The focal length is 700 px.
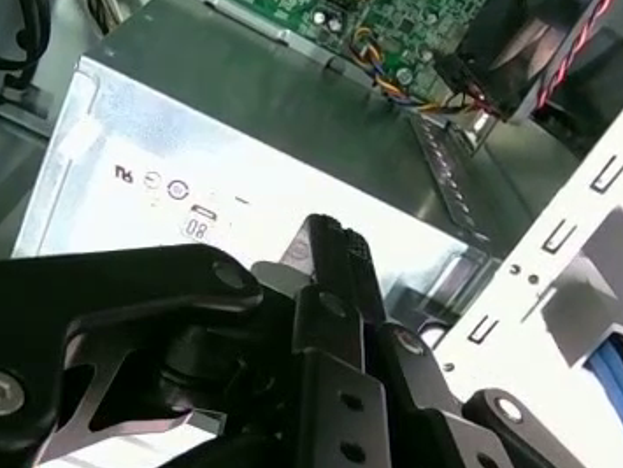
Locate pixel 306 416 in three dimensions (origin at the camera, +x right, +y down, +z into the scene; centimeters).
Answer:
(-0.1, 2.3, 8.4)

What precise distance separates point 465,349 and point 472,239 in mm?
36

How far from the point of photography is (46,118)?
357 mm

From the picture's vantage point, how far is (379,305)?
138 millimetres

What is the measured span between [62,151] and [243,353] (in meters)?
0.127

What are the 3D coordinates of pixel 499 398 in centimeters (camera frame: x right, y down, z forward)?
(3.2, 2.8, 11.8)

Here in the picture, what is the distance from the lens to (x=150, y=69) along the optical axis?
0.709 feet

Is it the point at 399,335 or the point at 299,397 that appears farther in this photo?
the point at 399,335

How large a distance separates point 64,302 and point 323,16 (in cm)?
26.1

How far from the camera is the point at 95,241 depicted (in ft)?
0.732

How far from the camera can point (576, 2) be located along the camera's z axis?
0.211 metres

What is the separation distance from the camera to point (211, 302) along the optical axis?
0.105 m

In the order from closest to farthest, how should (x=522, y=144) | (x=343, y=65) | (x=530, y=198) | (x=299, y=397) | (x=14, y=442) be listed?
(x=14, y=442) < (x=299, y=397) < (x=530, y=198) < (x=522, y=144) < (x=343, y=65)

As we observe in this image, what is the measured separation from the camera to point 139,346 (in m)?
0.101

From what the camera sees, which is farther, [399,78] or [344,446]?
[399,78]

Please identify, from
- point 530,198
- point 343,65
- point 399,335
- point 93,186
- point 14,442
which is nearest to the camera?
point 14,442

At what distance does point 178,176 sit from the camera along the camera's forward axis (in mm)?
214

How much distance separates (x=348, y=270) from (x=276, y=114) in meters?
0.111

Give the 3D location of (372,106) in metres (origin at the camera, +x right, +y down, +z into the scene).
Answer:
(0.028, -0.059, 0.333)

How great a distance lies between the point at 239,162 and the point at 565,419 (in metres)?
0.349

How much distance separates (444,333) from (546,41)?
0.315 feet

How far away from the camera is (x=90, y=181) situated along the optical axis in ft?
0.703

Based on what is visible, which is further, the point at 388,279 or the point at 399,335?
the point at 388,279
